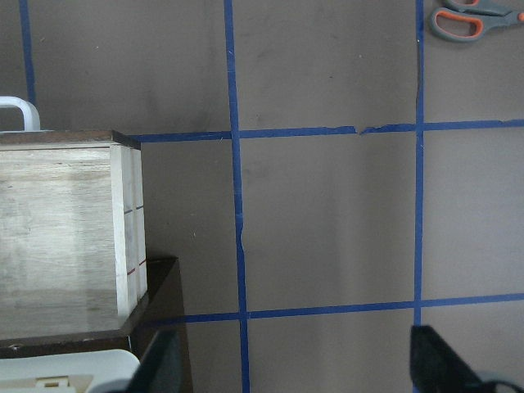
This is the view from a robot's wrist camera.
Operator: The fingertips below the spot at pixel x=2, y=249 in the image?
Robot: Yes.
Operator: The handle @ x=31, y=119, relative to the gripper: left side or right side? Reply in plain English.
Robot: The side of the gripper that the handle @ x=31, y=119 is on is the left.
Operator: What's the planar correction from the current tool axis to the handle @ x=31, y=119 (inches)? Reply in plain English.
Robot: The sideways and vertical offset from the gripper's axis to the handle @ x=31, y=119 is 8.2 inches to the left and 4.2 inches up.
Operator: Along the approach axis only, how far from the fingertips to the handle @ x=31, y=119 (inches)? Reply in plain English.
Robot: In the pointing direction, the distance still to close between the jaws and the handle @ x=31, y=119 is 6.6 inches.
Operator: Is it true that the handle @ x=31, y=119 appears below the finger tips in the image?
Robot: No.
